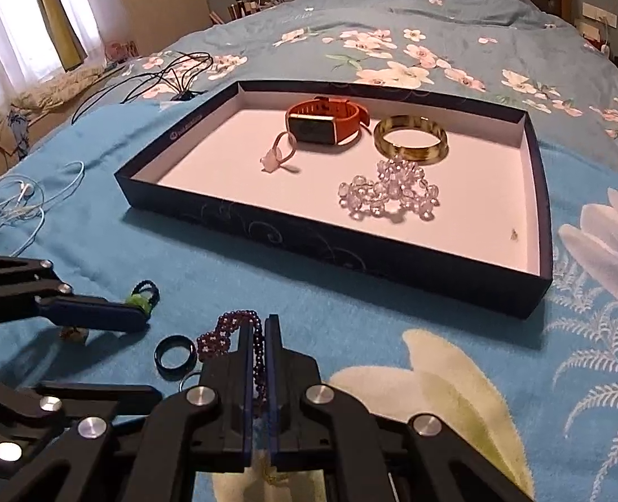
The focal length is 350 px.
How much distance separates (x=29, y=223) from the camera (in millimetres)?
263

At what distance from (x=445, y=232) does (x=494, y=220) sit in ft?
0.129

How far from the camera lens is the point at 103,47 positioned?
2.019 meters

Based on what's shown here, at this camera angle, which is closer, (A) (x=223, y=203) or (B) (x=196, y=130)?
(A) (x=223, y=203)

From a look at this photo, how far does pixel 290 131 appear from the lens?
0.923ft

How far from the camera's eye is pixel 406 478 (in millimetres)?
66

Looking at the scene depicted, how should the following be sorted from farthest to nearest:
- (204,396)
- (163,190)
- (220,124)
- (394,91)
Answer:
(220,124) → (394,91) → (163,190) → (204,396)

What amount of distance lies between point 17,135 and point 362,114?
215.3 cm

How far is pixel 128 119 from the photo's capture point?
39.6 cm

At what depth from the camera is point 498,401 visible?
12.8 cm

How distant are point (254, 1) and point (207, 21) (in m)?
0.577

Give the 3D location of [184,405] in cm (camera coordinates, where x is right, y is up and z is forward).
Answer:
(-2.8, -3.7, 7.2)

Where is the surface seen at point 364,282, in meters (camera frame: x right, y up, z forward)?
(0.030, -0.017, 0.184)

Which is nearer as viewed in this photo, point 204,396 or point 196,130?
point 204,396

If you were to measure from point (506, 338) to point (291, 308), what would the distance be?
0.113 meters

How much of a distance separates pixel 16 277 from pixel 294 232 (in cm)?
16.3

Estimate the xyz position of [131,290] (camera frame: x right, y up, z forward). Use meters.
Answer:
(-0.111, -0.025, 0.196)

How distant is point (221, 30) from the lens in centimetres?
113.7

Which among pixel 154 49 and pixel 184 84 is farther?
pixel 154 49

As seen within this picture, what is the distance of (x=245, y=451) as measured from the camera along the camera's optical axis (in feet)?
0.221

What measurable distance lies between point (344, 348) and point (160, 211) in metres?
0.172

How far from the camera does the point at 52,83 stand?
1605 millimetres

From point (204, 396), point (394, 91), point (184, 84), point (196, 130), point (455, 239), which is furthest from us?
point (184, 84)
